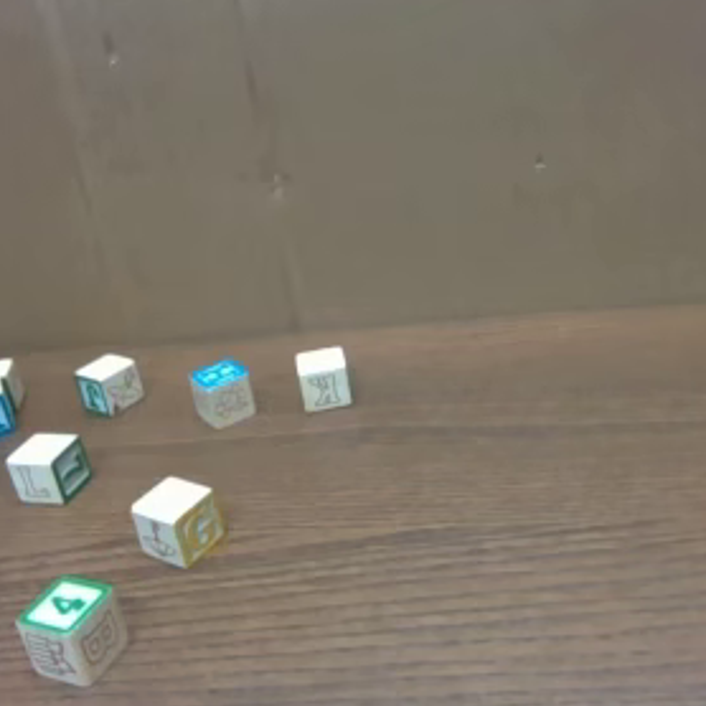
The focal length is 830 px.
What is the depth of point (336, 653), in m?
0.342
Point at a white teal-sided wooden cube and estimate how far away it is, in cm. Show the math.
Location: (72, 623)
Edge pixels: (36, 671), (113, 593)
Apparent span = sqrt((113 - 36)^2 + (671 - 593)^2) = 110 px
True span: about 4.6 cm
Distance from the camera = focal length * true span / apparent span = 830 * 4.6 / 110 = 34.7 cm
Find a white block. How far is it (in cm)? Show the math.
Location: (179, 519)
Edge pixels: (147, 551), (210, 488)
Apparent span = sqrt((210 - 147)^2 + (551 - 488)^2) = 89 px
True span: about 4.5 cm
Distance from the camera = focal length * true span / apparent span = 830 * 4.5 / 89 = 42.0 cm
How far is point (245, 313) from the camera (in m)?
0.657
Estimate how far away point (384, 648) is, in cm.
34.2
